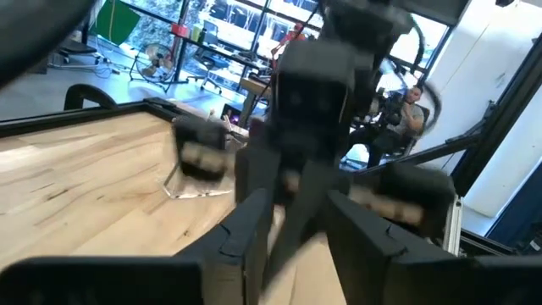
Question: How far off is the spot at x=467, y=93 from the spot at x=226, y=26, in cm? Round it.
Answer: about 358 cm

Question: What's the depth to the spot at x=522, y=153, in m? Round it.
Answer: about 3.12 m

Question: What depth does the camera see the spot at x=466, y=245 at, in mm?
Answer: about 606 mm

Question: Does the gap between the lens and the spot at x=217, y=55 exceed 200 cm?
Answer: yep

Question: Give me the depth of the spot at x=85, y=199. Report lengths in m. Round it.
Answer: about 0.35 m

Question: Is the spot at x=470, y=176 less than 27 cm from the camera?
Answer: nope

